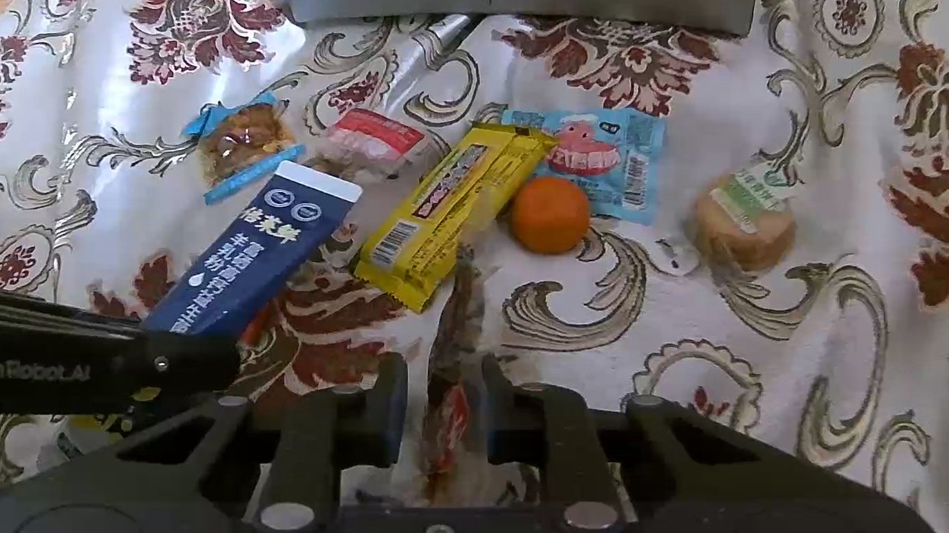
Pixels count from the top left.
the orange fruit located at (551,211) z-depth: 230 millimetres.
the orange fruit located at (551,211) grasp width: 37 millimetres.
